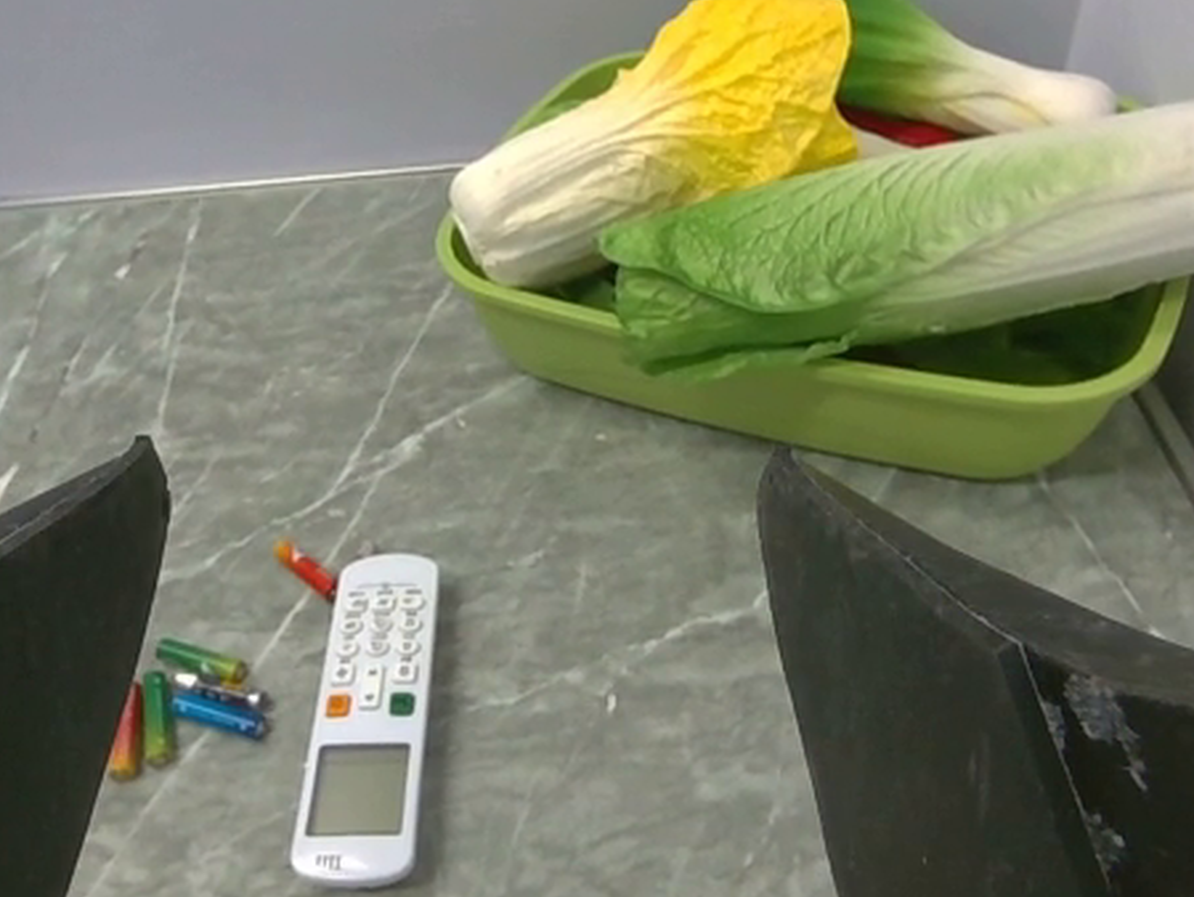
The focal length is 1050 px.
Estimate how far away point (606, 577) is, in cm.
48.0
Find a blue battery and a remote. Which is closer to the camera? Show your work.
Blue battery: at (195, 707), depth ≈ 44.8 cm
Remote: at (354, 839), depth ≈ 38.4 cm
Compare the depths: 38.4 < 44.8
Closer: remote
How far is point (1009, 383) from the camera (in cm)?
46.7
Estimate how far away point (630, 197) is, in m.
0.499
